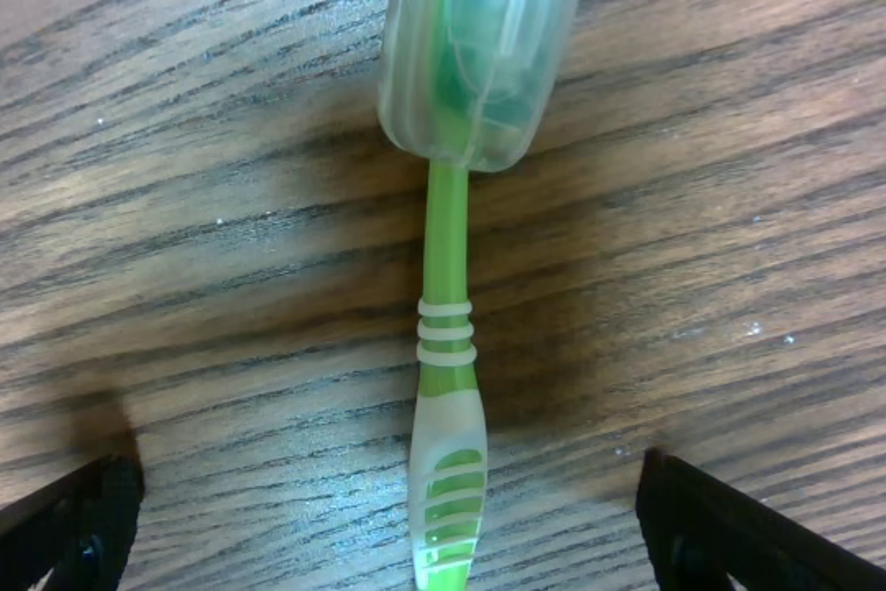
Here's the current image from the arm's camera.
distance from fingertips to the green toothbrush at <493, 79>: 0.07 meters
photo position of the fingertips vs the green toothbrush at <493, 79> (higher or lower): lower
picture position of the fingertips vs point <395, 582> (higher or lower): higher
